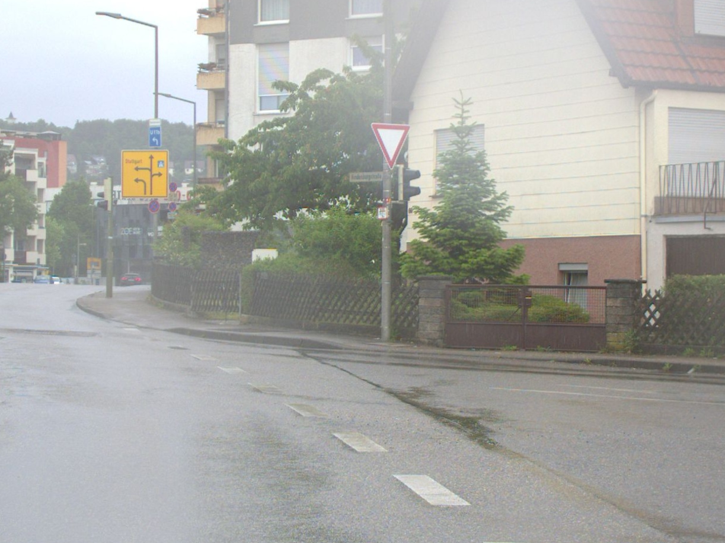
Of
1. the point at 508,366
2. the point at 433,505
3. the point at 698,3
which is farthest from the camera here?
the point at 698,3

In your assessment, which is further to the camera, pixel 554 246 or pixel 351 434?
pixel 554 246

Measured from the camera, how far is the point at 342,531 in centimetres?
1121

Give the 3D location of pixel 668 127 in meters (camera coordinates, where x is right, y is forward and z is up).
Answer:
(5.09, 34.08, 2.39)

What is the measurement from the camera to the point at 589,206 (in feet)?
117

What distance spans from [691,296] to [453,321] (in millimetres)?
4132

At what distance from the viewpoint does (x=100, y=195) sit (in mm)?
63252

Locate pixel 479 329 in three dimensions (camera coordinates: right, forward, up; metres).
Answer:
(1.84, 32.11, -0.91)

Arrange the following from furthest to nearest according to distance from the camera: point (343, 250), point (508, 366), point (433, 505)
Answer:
point (343, 250) > point (508, 366) > point (433, 505)

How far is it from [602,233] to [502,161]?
2.70 m

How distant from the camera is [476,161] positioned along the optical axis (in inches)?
1329

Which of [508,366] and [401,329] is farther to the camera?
[401,329]

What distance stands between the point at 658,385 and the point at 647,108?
38.9 feet

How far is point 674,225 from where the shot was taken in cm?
3399

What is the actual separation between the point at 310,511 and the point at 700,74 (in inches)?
931

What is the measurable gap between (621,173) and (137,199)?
30.7 m

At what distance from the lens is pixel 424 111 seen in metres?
40.4

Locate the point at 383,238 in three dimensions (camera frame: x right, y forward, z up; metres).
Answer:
(0.40, 37.77, 0.60)

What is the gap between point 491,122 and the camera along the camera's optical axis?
3382cm

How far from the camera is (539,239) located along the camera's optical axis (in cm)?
3698

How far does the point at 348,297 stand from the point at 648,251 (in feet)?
16.7

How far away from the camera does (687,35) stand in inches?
1373

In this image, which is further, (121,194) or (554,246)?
(121,194)
